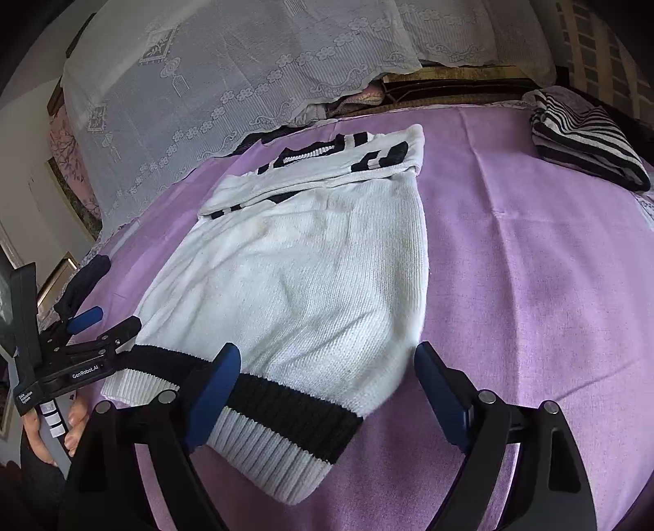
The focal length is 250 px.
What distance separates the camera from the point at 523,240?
14.1 cm

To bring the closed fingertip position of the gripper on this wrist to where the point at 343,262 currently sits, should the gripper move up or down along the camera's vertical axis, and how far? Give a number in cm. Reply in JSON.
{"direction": "up", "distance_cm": 4.8}

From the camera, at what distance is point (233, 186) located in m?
0.425

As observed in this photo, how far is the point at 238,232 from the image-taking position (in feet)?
0.866

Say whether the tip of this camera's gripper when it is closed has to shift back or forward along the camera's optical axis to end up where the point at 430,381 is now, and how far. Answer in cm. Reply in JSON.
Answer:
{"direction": "back", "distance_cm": 3.9}

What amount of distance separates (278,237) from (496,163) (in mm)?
267

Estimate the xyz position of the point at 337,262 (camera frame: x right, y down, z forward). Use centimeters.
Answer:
(0.6, -1.2, 18.7)

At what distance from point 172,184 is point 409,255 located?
0.930 m

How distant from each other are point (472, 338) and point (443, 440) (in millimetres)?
56

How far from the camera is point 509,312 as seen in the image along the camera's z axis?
11.3 centimetres

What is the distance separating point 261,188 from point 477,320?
1.037 ft

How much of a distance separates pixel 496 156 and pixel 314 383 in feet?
1.066

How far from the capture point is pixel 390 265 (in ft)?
0.551

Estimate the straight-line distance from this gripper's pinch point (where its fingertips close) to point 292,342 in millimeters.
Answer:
26

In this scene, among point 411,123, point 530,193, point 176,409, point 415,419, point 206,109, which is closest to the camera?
point 176,409

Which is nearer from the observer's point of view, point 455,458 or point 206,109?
point 455,458

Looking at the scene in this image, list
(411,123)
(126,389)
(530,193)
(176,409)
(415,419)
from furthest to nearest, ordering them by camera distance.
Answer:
1. (411,123)
2. (530,193)
3. (126,389)
4. (415,419)
5. (176,409)

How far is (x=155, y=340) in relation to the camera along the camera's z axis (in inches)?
6.95

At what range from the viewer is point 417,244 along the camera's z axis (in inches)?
6.48

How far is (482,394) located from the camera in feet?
0.221

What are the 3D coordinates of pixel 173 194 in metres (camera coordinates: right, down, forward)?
(-0.463, -0.248, 0.616)

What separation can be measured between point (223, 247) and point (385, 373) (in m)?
0.219

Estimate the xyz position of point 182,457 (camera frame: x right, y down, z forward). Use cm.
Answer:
(-3.7, 4.6, 4.4)

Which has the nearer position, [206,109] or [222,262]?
[222,262]

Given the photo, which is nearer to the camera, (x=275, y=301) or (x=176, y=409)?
(x=176, y=409)

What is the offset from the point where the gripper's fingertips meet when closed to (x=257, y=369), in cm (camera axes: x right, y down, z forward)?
(-4.3, 1.7, 0.8)

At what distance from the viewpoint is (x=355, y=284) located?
164 millimetres
